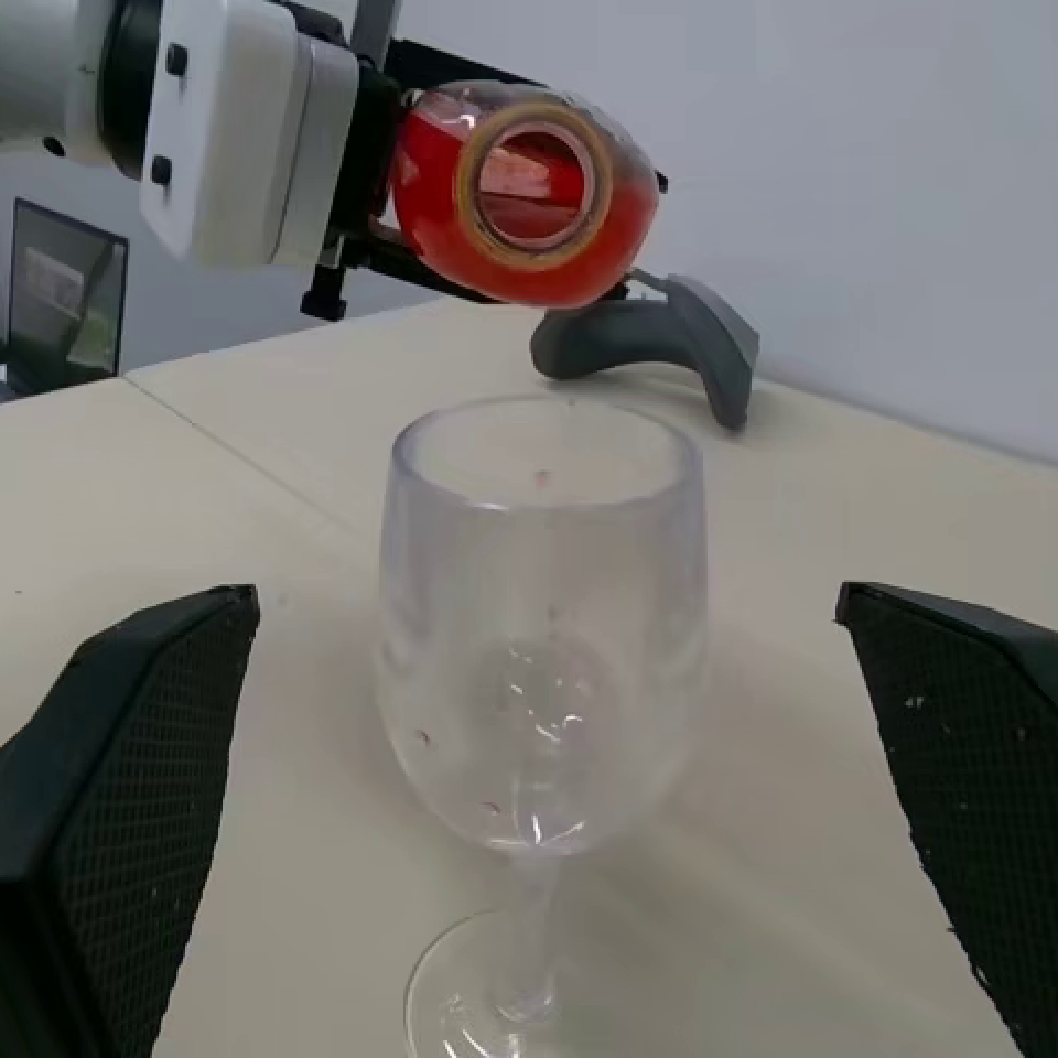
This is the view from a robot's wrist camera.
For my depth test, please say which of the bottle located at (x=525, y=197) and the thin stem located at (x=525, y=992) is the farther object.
The more distant is the thin stem.
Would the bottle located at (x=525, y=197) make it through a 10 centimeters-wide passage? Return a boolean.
true
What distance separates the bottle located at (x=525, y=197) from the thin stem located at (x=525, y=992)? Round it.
Approximately 21 centimeters.
